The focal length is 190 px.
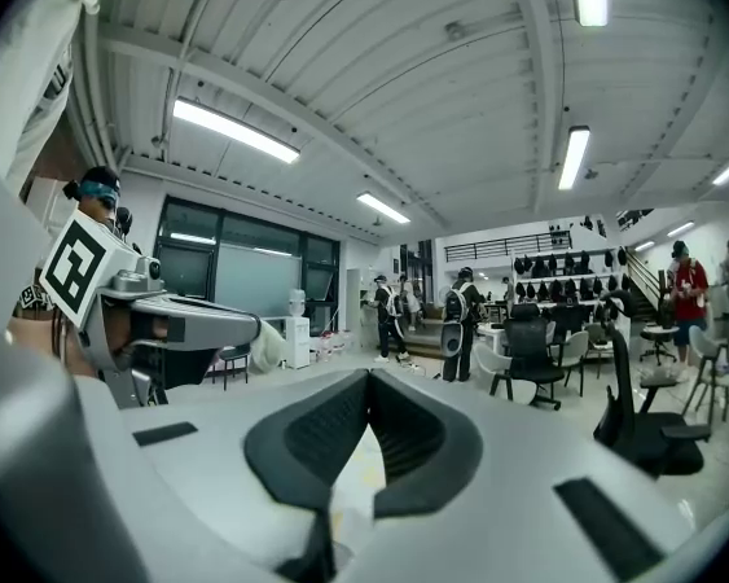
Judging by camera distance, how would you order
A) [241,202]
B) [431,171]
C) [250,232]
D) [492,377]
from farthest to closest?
1. [250,232]
2. [241,202]
3. [431,171]
4. [492,377]

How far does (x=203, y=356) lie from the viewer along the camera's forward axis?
5.87 inches

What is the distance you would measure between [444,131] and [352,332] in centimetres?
379.5

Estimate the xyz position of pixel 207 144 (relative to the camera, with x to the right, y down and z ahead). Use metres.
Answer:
(-1.853, -1.665, 1.558)

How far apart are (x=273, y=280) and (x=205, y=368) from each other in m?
3.678

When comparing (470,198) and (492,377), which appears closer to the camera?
(492,377)

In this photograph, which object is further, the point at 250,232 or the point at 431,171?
the point at 250,232

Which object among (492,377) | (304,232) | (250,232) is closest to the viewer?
(492,377)

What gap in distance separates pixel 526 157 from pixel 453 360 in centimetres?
283.0

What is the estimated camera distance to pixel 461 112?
125.9cm

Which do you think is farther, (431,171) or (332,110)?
(431,171)

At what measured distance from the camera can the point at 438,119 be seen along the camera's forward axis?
1404 millimetres

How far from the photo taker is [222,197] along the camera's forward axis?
2443mm

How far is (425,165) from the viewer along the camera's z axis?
84.50 inches

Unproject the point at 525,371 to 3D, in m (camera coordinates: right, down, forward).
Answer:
(1.477, 0.770, 1.447)

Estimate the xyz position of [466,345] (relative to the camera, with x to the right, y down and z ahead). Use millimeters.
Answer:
(1390, 753, 2457)

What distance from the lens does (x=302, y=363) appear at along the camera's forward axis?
3.172 m

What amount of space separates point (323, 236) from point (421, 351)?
3312 millimetres

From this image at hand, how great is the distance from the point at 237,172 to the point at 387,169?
2.125 m

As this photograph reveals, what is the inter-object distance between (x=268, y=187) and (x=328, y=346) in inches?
116.63

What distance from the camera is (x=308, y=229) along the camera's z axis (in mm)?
3892

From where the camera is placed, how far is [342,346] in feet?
12.861

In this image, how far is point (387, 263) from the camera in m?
5.488
